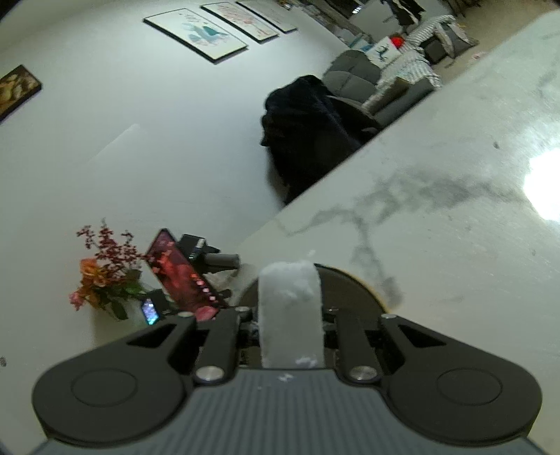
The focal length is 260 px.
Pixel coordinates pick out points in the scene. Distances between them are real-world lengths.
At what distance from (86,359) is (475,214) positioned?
0.800 feet

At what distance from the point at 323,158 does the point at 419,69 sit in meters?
1.29

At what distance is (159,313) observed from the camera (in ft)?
1.44

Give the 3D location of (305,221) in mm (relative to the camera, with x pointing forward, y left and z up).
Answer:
(479, -30, 24)

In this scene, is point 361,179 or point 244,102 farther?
point 244,102

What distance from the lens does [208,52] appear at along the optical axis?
4.439 ft

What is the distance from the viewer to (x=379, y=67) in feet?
7.53

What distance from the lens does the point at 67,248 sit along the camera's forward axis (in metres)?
0.64

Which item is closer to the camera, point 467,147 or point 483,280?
point 483,280

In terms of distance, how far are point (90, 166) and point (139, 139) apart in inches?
9.77

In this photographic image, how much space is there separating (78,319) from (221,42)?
189.3 cm

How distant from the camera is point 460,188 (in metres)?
0.20

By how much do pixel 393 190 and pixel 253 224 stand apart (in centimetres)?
86.9

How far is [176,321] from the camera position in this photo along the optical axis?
0.08 metres

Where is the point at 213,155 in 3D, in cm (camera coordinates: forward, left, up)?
(112.5, 34.4, 36.3)

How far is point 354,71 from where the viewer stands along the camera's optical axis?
2177mm

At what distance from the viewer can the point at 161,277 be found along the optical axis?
0.38m

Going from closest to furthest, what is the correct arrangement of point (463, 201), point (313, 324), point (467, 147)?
point (313, 324) < point (463, 201) < point (467, 147)

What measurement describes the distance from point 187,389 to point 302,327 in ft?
0.14

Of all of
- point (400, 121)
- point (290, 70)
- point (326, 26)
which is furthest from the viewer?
point (326, 26)

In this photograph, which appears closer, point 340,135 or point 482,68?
point 482,68

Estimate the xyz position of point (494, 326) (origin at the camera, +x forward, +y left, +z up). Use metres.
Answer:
(0.113, -0.123, -0.054)

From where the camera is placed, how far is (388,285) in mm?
218
